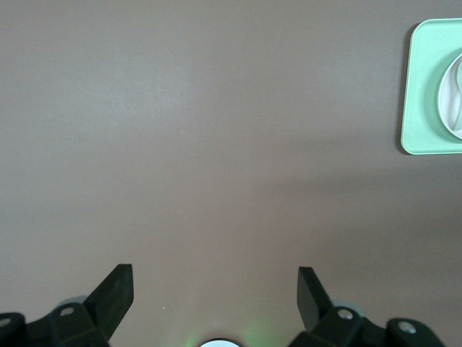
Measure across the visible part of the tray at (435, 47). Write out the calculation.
Real span ≈ 26.6 cm
Opposite edges: (431, 19), (431, 153)
Apparent span = 153 − 19 = 134 px
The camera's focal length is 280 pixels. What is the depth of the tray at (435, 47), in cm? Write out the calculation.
Distance = focal length × real span / apparent span = 280 × 26.6 / 134 = 55.6 cm
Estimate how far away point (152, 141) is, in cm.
60.1
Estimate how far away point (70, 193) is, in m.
0.62
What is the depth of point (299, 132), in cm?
59.7
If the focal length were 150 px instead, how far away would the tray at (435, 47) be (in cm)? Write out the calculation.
Distance = focal length × real span / apparent span = 150 × 26.6 / 134 = 29.8 cm
